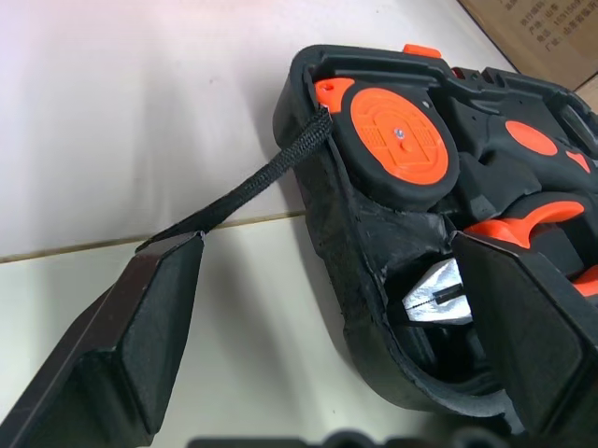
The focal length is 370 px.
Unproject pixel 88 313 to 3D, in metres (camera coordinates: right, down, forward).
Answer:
(-0.037, 0.015, 0.063)

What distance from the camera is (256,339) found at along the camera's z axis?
0.373 feet

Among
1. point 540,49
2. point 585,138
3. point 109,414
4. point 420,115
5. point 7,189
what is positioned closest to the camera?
point 109,414

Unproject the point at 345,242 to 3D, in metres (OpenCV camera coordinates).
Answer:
(0.014, 0.005, 0.116)

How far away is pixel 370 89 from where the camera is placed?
0.491 feet

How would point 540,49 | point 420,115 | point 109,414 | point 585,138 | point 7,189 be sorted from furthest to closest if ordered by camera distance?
point 540,49
point 585,138
point 420,115
point 7,189
point 109,414

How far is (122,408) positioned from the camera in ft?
0.20

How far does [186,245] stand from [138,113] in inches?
3.16

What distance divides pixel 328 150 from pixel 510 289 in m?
0.07

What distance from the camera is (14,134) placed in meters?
0.12

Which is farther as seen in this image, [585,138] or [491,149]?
[585,138]

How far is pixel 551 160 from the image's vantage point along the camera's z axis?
185mm

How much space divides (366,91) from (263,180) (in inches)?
2.53

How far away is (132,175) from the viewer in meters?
0.13

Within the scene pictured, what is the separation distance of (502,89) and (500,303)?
169 millimetres

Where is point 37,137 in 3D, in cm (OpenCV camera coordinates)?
(-8.6, -2.9, 12.0)

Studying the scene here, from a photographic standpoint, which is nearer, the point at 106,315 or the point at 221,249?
the point at 106,315

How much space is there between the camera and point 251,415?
0.335ft

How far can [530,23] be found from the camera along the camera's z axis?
33.8 centimetres

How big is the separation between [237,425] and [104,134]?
106 millimetres

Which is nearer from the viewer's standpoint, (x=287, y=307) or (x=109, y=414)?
(x=109, y=414)

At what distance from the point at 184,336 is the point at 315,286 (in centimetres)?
5.9

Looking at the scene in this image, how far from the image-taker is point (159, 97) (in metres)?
0.15
